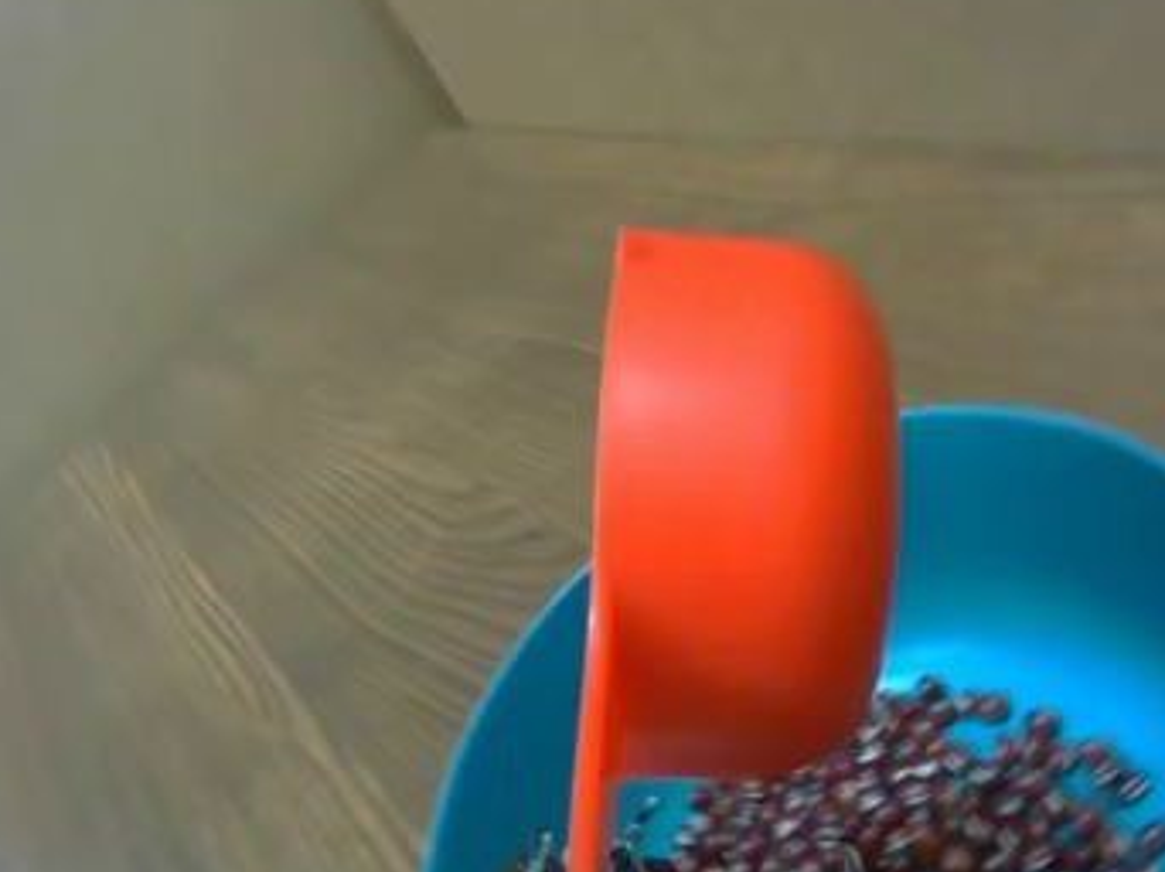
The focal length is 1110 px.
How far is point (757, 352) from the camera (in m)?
0.10
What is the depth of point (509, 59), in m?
0.76
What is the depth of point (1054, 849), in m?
0.22
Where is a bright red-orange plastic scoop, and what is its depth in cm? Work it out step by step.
Pixel: (744, 407)
Opposite edges: (591, 625), (880, 645)
Size in pixels = √((880 - 591)² + (645 - 625)²) = 290 px
Physical size ≈ 2.8 cm
Depth = focal length × physical size / size in pixels = 1110 × 2.8 / 290 = 10.7 cm
